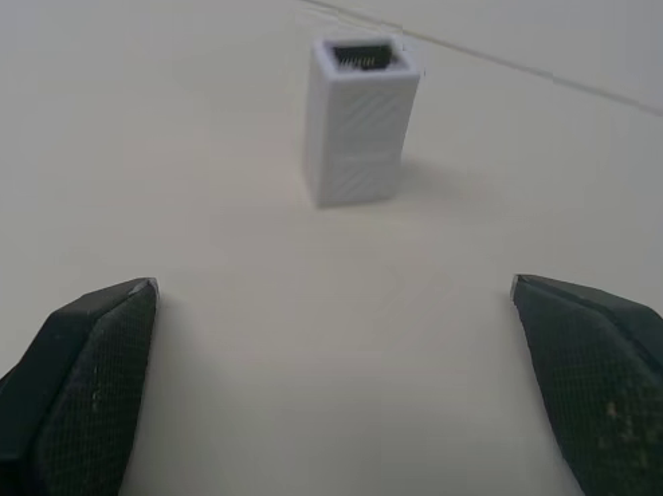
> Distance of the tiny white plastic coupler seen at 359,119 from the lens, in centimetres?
10 cm.
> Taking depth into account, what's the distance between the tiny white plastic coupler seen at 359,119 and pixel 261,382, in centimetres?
5 cm.
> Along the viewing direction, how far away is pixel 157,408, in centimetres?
9 cm.
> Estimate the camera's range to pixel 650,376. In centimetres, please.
7 cm.
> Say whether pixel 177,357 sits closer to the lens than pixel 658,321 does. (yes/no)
No.
